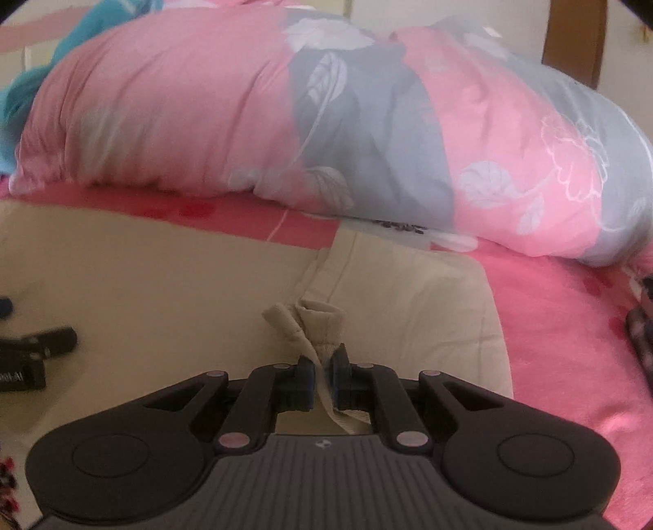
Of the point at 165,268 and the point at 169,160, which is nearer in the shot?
the point at 165,268

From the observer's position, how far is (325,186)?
30.3cm

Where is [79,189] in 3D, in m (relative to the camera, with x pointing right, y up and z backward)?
(-0.377, 0.139, -0.342)

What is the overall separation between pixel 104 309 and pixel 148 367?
67mm

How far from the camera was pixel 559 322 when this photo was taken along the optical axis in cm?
25.1

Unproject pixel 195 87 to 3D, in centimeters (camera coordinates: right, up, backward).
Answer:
(-13.0, 19.3, -24.2)

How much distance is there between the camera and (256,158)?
0.290 meters

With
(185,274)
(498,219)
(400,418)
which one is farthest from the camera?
(498,219)

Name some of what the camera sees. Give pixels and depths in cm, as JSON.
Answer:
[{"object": "trousers", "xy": [163, 277], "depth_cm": 21.5}, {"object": "pink bed sheet", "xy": [571, 326], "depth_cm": 24.8}]

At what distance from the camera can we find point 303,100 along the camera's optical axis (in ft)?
0.806

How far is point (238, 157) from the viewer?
291mm

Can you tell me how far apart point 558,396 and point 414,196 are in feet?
0.744

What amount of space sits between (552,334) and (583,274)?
214 mm

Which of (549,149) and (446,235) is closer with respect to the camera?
(549,149)

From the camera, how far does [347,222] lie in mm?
338

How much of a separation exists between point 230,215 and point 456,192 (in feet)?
0.796

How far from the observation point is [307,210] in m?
0.341

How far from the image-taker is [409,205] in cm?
29.5
